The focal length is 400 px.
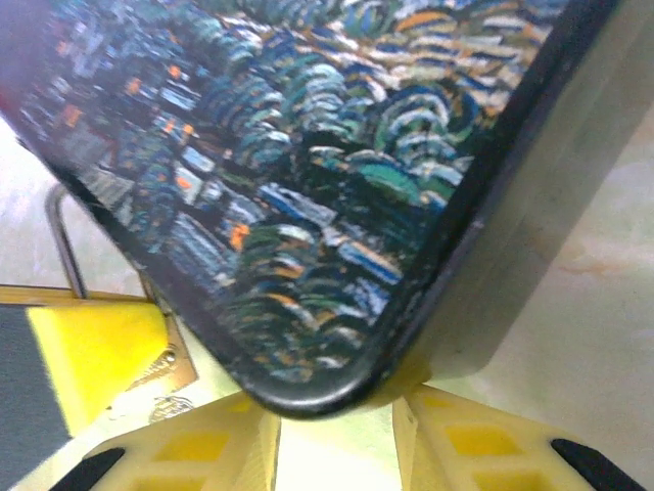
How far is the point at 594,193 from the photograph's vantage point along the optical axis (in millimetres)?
111

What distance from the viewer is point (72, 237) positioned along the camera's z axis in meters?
0.277

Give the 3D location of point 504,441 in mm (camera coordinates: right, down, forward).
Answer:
(30, 33, 67)

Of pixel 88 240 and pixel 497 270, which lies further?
pixel 88 240

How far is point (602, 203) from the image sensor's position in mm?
109

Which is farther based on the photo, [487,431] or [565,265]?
[565,265]

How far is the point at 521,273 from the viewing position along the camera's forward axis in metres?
0.116

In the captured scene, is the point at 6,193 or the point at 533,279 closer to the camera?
the point at 533,279

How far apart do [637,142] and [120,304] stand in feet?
0.507

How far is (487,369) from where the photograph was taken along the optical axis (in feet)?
0.373

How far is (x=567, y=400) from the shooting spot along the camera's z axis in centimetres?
10.2

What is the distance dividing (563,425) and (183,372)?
11.6 centimetres

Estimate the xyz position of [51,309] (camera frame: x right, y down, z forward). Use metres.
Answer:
(-0.071, 0.016, 0.101)

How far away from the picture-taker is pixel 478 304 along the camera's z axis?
120 millimetres

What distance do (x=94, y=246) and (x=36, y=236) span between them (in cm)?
9.6

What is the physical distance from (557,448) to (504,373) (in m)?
0.052

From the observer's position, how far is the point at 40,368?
9.8cm
